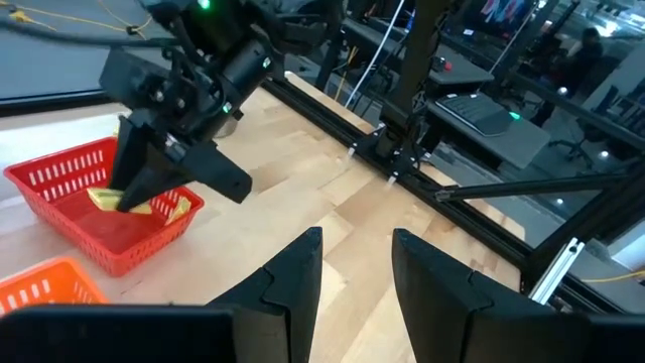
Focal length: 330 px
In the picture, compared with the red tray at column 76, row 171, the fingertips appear lower.
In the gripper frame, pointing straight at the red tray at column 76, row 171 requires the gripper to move down.
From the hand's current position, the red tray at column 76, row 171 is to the left.
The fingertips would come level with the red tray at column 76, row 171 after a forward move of 26 centimeters.
